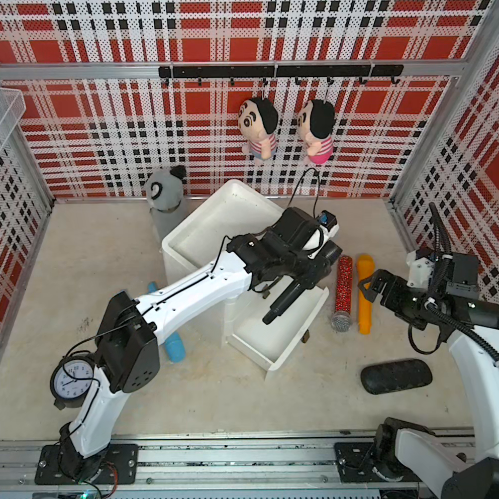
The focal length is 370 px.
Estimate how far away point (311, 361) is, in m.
0.899
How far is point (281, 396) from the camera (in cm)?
84.8
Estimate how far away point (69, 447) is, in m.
0.640
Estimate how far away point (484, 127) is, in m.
0.888
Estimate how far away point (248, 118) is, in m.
0.941
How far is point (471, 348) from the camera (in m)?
0.493
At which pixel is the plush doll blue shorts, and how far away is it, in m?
(258, 117), 0.930 m
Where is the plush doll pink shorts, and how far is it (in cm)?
(316, 120), 95.6 cm
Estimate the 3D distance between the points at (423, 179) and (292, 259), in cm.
73.2
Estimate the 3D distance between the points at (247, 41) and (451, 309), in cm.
71.2
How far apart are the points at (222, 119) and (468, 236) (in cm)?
72.2
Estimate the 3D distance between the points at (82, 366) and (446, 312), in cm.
74.1
